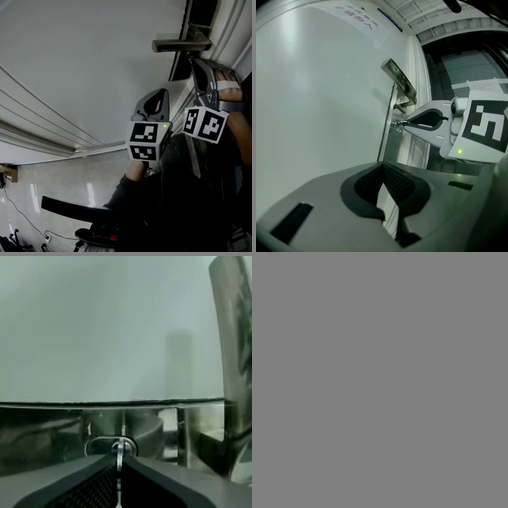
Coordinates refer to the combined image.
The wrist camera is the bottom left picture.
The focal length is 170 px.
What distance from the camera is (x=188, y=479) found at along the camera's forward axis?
81mm

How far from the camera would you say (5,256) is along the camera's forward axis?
162 mm

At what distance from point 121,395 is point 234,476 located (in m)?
0.097

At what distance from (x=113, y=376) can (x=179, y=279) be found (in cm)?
11.5

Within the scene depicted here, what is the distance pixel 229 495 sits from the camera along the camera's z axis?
0.208 feet

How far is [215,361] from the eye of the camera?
14.4 centimetres

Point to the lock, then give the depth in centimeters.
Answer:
(102,448), 13.1 centimeters

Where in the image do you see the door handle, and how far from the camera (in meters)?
[240,355], 0.080 meters

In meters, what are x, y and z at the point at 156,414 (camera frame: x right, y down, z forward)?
(0.023, 0.025, 0.134)

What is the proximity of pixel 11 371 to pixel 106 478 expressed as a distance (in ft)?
0.418

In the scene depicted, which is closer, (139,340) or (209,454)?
(209,454)

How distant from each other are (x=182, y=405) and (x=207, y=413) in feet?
0.067

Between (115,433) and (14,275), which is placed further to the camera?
(14,275)

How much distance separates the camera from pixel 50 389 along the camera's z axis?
0.146 m

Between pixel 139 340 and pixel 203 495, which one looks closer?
pixel 203 495

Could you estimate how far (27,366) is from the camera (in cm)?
14.8

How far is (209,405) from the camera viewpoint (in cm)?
13.5

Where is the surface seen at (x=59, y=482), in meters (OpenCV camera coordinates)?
(-0.031, 0.048, 0.075)

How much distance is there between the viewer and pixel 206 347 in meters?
0.145
